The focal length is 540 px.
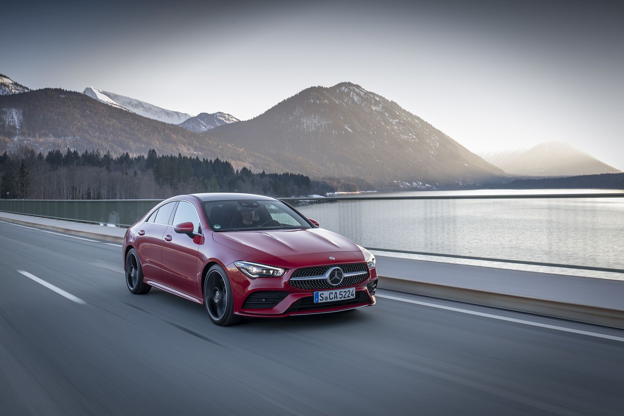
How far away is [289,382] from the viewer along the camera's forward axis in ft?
13.6

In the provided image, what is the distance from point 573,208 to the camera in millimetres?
8719

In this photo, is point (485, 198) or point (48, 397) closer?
point (48, 397)

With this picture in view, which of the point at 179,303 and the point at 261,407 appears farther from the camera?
the point at 179,303

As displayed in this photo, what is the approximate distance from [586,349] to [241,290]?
335 centimetres

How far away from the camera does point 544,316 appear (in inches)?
252

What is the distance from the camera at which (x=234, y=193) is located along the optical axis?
7.58 metres

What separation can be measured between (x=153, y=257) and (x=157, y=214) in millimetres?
753

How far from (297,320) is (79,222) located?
23.9 metres

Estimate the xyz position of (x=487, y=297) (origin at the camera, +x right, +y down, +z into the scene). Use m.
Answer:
(2.28, 1.16, 7.06)

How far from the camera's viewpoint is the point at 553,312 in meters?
6.37

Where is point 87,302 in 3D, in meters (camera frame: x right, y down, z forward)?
(-3.08, 1.30, 7.48)

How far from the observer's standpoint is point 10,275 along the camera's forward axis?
10.1 meters

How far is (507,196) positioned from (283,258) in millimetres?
5720

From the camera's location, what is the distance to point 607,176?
1191 cm

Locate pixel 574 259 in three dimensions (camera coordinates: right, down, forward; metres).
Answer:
(4.12, 0.81, 8.55)

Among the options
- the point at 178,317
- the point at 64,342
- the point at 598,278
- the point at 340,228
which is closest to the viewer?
the point at 64,342

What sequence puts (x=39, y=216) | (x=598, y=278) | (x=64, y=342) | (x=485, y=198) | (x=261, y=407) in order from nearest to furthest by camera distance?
1. (x=261, y=407)
2. (x=64, y=342)
3. (x=598, y=278)
4. (x=485, y=198)
5. (x=39, y=216)

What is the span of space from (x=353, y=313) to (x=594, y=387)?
3144mm

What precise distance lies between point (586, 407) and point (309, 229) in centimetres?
412

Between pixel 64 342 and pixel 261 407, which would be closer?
pixel 261 407

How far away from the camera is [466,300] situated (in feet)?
24.1

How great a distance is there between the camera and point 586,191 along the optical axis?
12.3 m
